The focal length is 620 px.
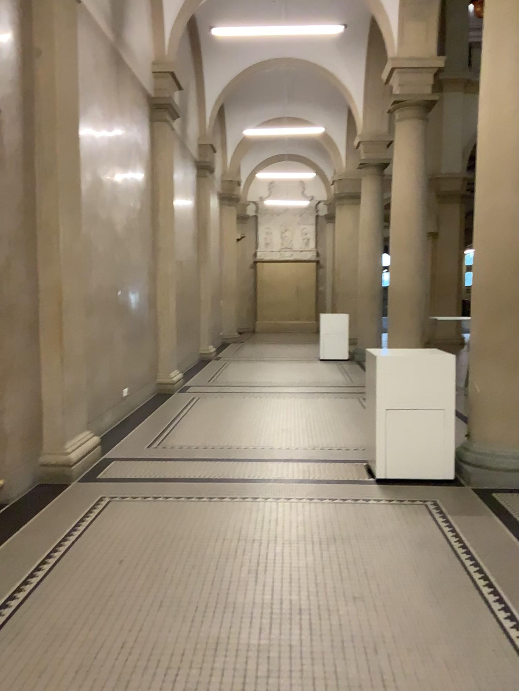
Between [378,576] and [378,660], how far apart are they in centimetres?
75

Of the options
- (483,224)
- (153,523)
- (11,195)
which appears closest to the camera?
(153,523)

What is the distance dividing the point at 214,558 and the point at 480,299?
285 cm

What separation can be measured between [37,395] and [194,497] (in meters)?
1.45

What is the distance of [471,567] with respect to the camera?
333 centimetres

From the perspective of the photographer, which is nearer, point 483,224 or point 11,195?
point 11,195

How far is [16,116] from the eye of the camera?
14.4 feet

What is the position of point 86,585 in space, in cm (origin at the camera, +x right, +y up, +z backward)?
(-88, -122, -316)

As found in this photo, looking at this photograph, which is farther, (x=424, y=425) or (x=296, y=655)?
(x=424, y=425)

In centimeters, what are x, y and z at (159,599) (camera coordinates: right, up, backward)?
(-48, -123, -301)

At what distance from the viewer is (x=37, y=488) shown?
469 cm

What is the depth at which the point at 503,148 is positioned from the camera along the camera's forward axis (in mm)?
4613

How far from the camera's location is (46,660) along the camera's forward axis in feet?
8.29

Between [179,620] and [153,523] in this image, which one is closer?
[179,620]

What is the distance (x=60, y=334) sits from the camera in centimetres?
492

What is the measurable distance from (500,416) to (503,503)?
2.54 feet

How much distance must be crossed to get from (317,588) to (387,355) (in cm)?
218

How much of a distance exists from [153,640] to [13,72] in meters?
3.75

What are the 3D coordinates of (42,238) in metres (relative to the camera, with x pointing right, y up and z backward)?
(-1.71, 0.84, -4.90)

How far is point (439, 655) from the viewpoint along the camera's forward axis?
255cm

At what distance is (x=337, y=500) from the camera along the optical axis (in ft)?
14.4

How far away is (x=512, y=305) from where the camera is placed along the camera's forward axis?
186 inches

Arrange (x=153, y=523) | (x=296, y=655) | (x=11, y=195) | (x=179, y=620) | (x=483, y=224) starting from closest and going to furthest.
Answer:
(x=296, y=655), (x=179, y=620), (x=153, y=523), (x=11, y=195), (x=483, y=224)
